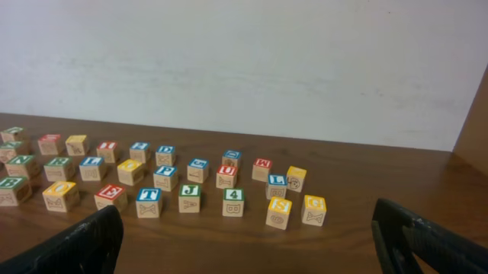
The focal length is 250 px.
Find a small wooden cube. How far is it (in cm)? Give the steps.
Pixel: (280, 205)
Edge pixels: (275, 226), (282, 198)
Size in the image = √((282 - 275)² + (226 - 198)²) = 29 px
Actual size ≈ 4.1 cm
Distance from the camera = focal length × actual size / size in the image = 250 × 4.1 / 29 = 35.3 cm
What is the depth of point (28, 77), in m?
0.60
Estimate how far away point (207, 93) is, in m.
0.60
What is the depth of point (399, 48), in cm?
55.0
